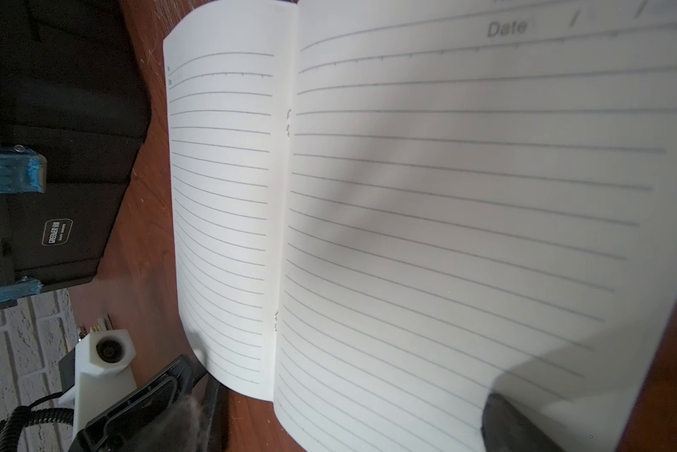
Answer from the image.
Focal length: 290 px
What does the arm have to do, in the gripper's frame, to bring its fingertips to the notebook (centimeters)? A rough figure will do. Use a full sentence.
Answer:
For the jaws to reach the notebook, they need to travel 3 centimeters to the right, 7 centimeters up and 3 centimeters forward.
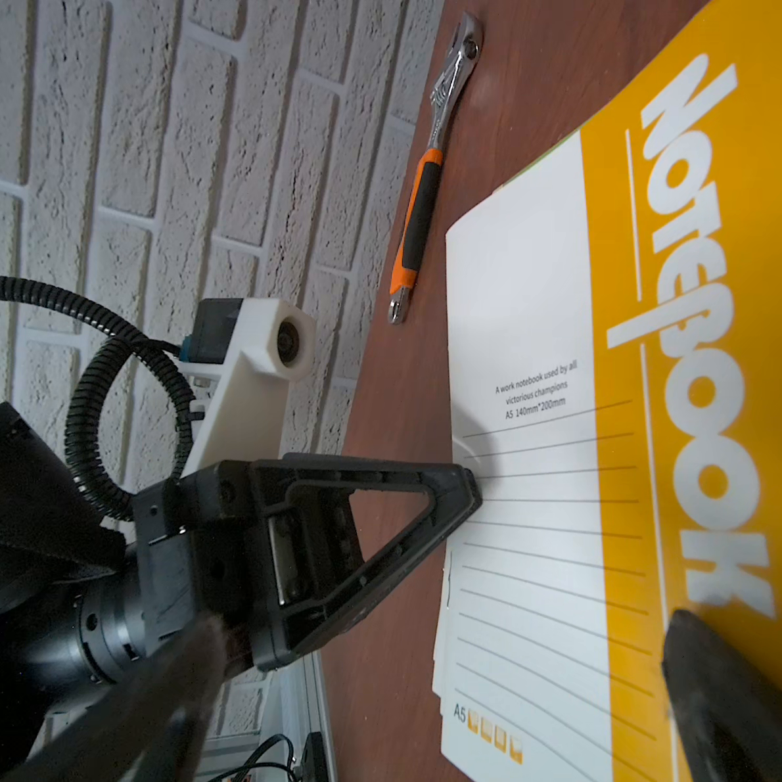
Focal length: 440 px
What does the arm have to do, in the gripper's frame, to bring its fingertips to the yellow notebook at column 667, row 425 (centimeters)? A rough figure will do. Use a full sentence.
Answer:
For the jaws to reach the yellow notebook at column 667, row 425, they need to travel 6 centimeters to the right, 3 centimeters up and 4 centimeters forward.
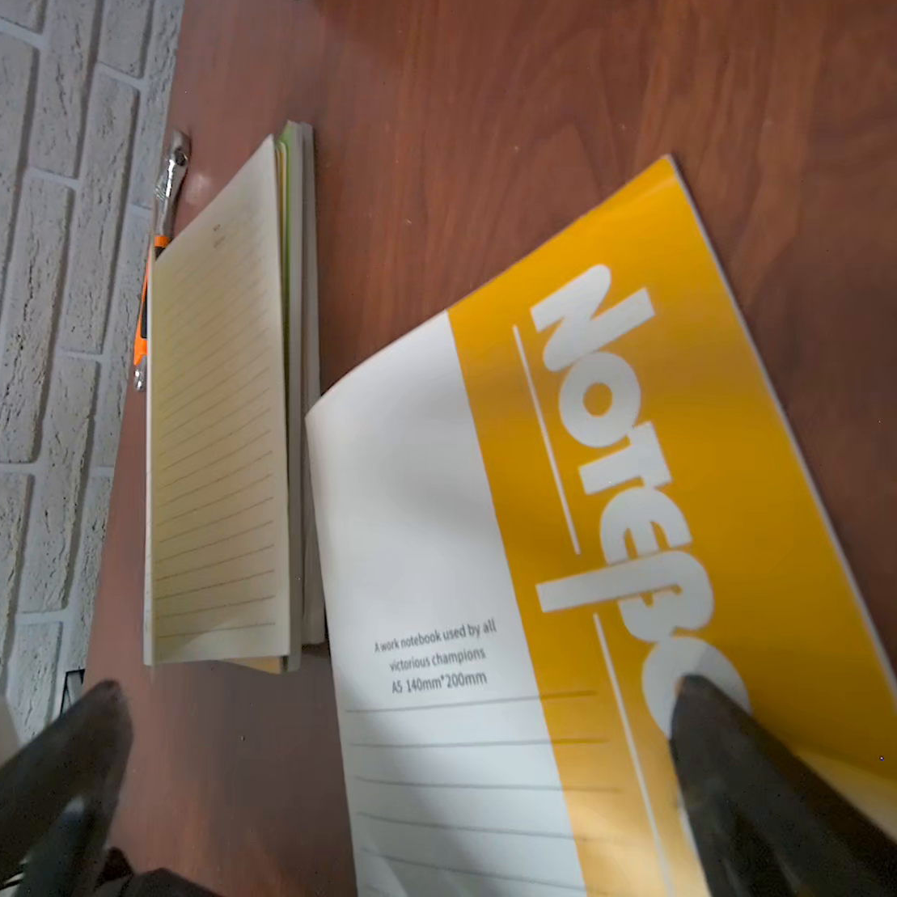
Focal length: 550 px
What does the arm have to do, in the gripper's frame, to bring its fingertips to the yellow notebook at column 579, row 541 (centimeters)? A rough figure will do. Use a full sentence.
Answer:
For the jaws to reach the yellow notebook at column 579, row 541, they need to travel 4 centimeters to the right, 1 centimeter up and 3 centimeters forward.
